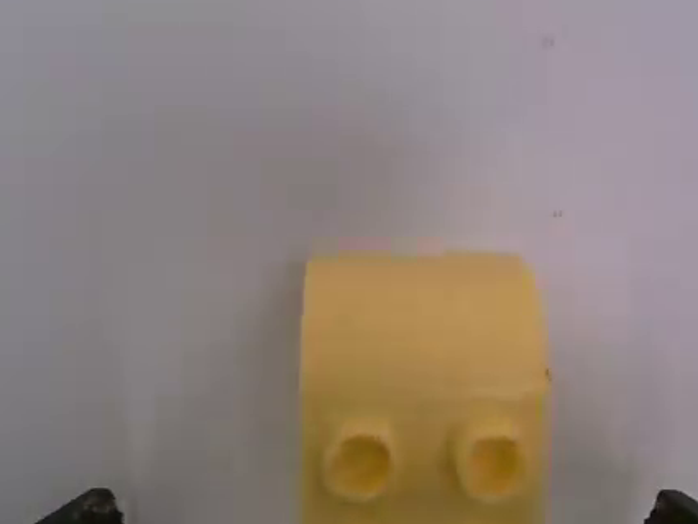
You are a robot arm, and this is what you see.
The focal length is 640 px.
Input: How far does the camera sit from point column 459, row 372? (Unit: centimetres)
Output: It's roughly 7.3 cm from the lens.
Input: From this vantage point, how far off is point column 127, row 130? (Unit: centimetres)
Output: That's 9.5 cm.
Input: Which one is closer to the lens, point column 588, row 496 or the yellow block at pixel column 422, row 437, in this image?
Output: The yellow block at pixel column 422, row 437.
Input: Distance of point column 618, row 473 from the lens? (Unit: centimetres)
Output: It's 10.1 cm away.
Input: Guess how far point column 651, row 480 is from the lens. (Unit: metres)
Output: Its depth is about 0.101 m.
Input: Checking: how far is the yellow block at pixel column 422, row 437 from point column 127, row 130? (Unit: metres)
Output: They're about 0.061 m apart.
